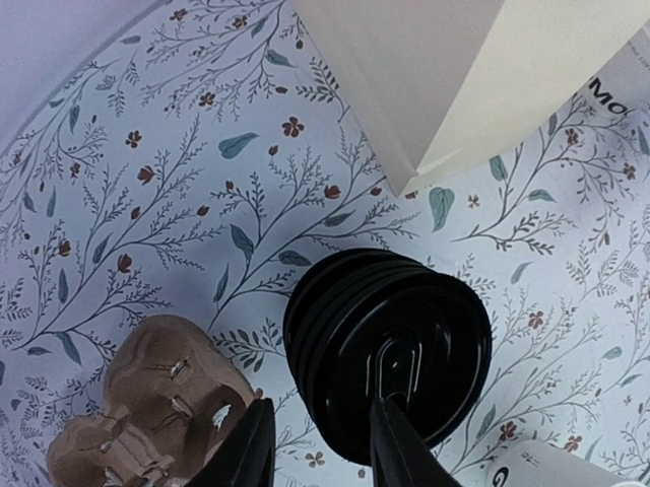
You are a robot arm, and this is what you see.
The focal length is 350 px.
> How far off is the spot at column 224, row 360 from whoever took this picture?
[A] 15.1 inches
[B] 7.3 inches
B
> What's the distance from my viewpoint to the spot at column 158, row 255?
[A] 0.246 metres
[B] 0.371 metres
A
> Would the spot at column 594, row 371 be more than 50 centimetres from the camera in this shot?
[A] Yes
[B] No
B
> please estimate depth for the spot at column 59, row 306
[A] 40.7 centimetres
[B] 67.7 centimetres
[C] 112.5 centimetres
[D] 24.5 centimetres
D
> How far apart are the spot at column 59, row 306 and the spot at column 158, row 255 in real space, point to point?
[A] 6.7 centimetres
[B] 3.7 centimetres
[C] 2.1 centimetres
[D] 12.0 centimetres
D
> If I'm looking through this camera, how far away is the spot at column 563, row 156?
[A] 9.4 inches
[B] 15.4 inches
A
